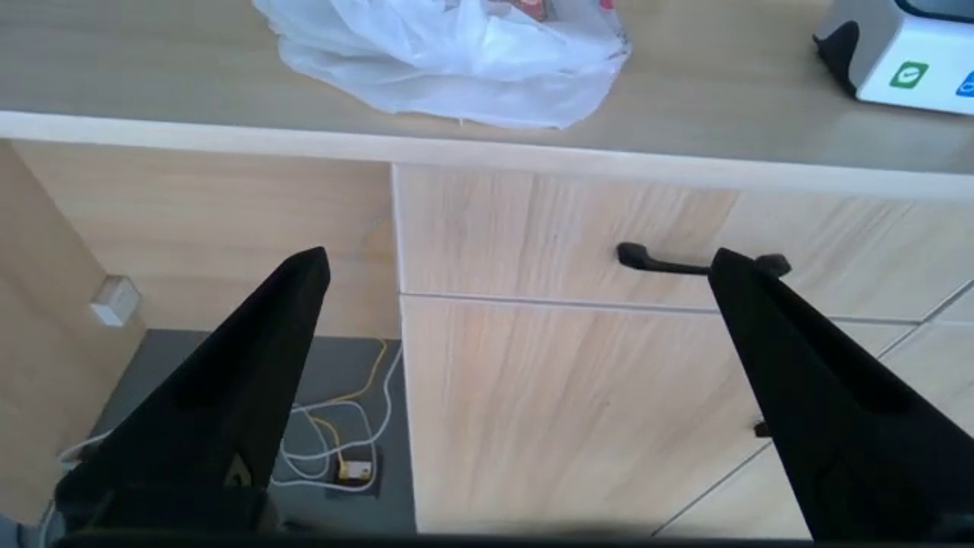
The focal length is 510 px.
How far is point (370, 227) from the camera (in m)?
0.950
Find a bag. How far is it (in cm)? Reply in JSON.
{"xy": [457, 61], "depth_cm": 24.5}
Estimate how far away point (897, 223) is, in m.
0.325
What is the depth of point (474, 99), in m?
0.290
